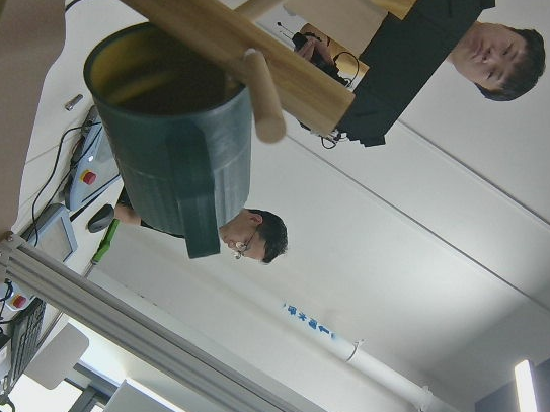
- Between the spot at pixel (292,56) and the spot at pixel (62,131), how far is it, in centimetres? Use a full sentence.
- The Euclidean distance from the spot at pixel (62,131) to the spot at pixel (292,56) measures 81.7 centimetres.
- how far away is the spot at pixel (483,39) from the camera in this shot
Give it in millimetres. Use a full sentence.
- The distance between the lens and the spot at pixel (483,39) is 1257 millimetres.
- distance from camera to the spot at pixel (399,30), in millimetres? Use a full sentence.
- The spot at pixel (399,30) sits 977 millimetres from the camera.
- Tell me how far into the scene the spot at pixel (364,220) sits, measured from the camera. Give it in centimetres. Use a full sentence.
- The distance from the camera to the spot at pixel (364,220) is 274.4 centimetres.
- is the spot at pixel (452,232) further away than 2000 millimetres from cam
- yes
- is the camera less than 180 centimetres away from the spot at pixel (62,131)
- yes
